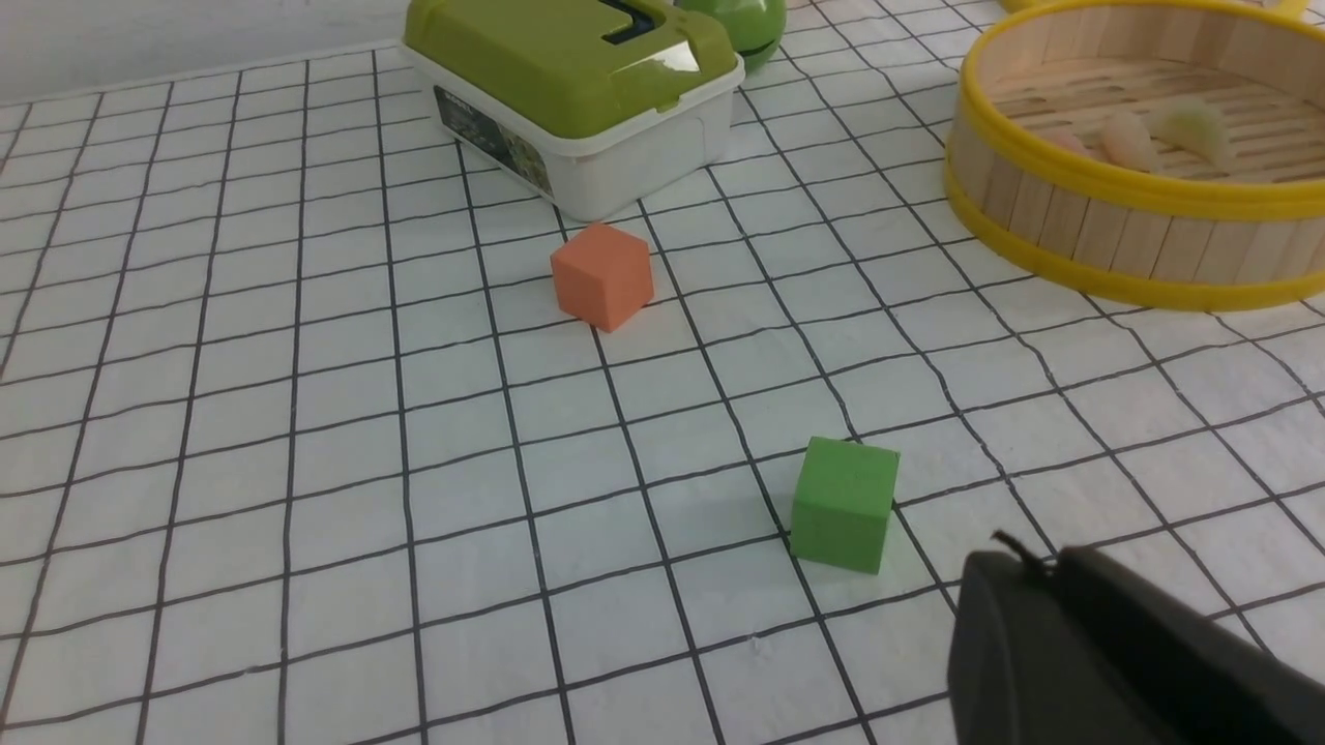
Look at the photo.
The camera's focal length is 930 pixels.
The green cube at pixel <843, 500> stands 1.4 inches high.
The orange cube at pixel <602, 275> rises 1.4 inches from the table.
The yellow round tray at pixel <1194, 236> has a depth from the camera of 16.8 inches.
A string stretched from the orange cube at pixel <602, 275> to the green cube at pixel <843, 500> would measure 6.7 inches.
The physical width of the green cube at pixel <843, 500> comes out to 1.4 inches.
